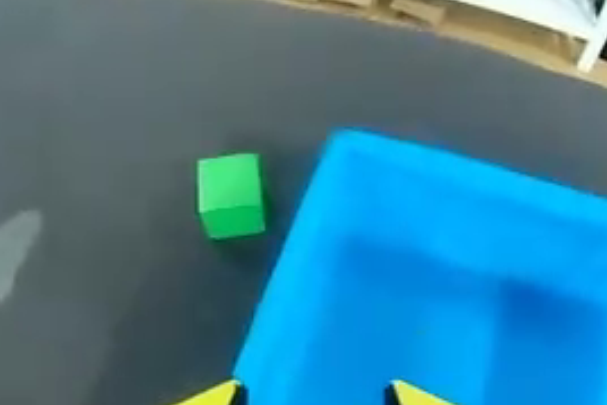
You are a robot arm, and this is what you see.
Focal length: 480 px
Compute the depth of the green cube near (x=229, y=179) in camera coordinates. (in m)
0.226
will need to grip the green cube near (x=229, y=179), how wide is it
(in m)
0.032
